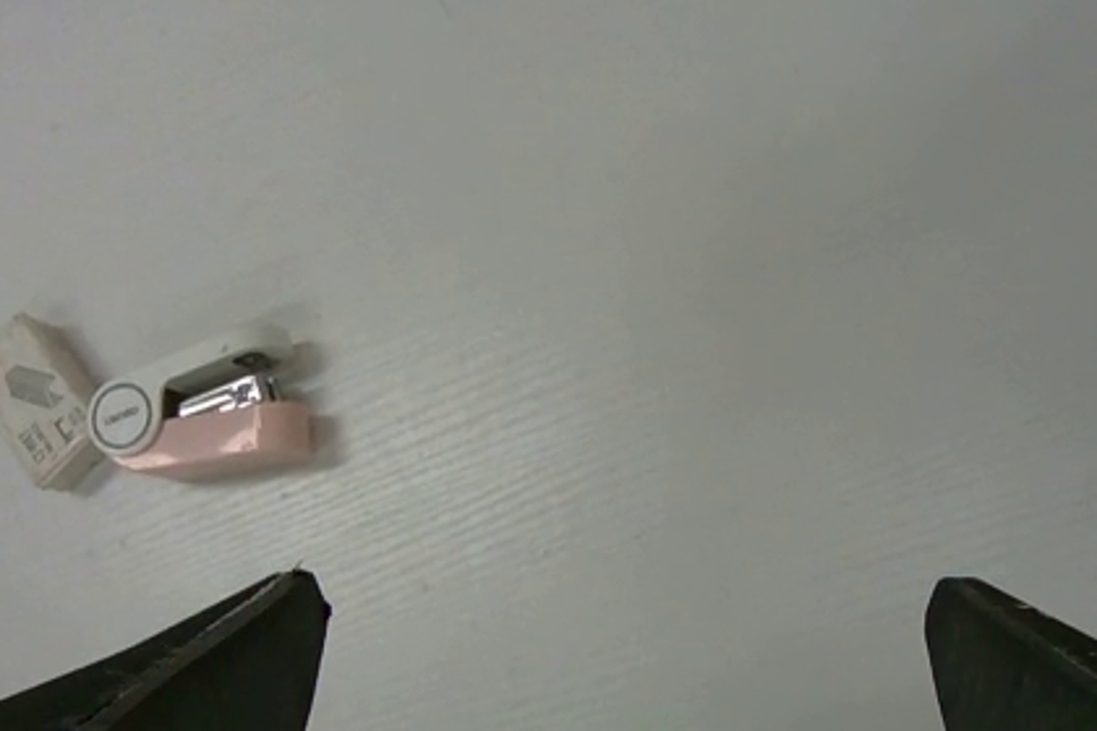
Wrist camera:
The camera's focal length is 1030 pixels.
[INFO] real length of the stapler near (205,413): 5.9 cm
[INFO] the stapler near (205,413) width estimate: 4.1 cm
[INFO] dist the stapler near (205,413) to the box near (27,379): 7.5 cm
[INFO] depth to the box near (27,379): 34.0 cm
[INFO] the stapler near (205,413) range from camera: 31.6 cm
